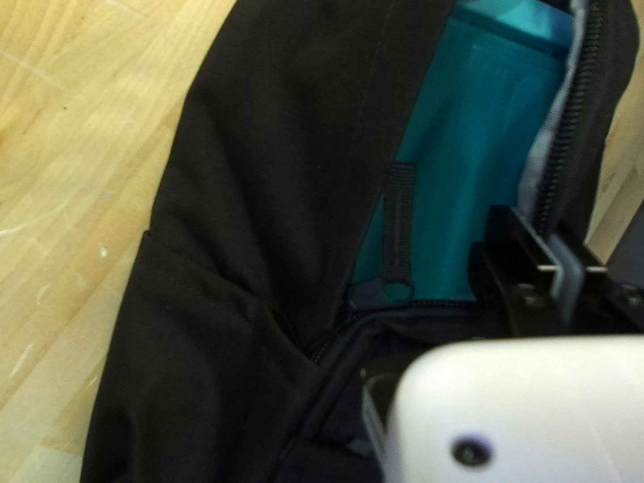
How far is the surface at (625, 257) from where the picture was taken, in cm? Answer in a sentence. The estimated depth of the surface at (625, 257) from the camera is 75.7 centimeters.
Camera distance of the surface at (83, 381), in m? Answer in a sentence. The camera is separated from the surface at (83, 381) by 0.279 meters.
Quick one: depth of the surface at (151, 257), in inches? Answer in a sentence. Relative to the camera, the surface at (151, 257) sits at a depth of 9.8 inches.
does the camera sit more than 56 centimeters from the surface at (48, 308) No.
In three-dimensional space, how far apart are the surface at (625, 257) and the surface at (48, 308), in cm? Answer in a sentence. The 3D distance between the surface at (625, 257) and the surface at (48, 308) comes to 81.7 centimeters.
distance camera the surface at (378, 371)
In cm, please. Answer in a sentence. The surface at (378, 371) appears at a camera distance of 10.3 centimeters.
